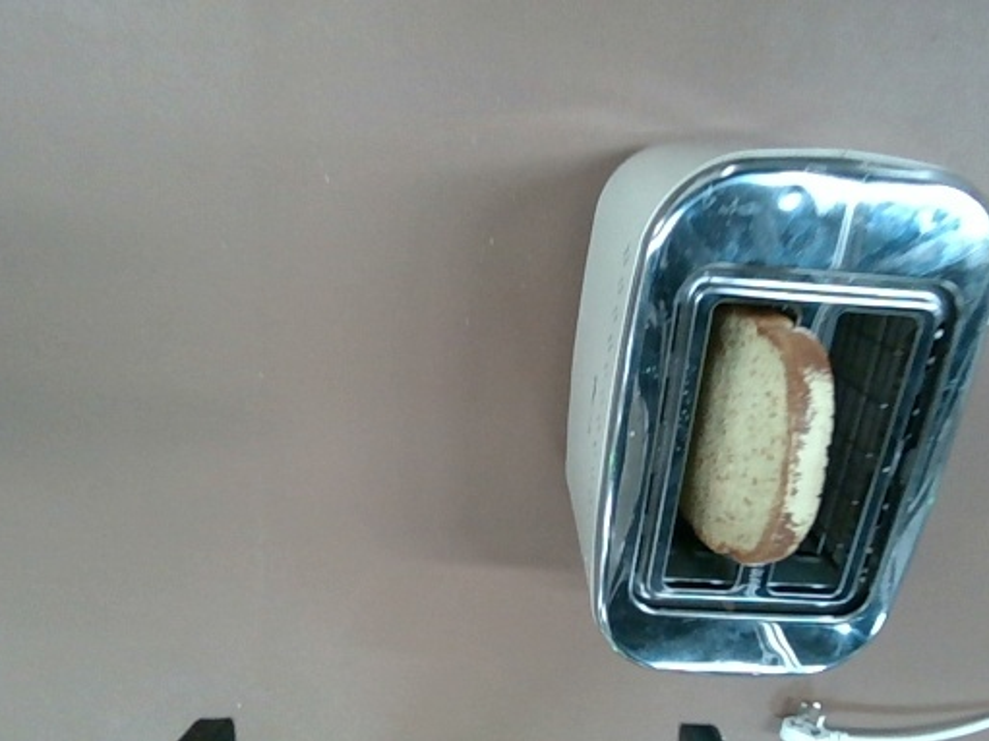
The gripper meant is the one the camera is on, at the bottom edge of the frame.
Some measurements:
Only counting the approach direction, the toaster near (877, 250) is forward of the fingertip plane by 14 centimeters.
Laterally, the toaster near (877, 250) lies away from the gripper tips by 16 centimeters to the right.
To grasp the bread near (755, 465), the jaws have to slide right.
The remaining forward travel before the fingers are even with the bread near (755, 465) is 15 centimeters.
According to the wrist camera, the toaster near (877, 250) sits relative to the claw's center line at 13 centimeters up.
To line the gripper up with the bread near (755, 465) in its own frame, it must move 4 centimeters up.
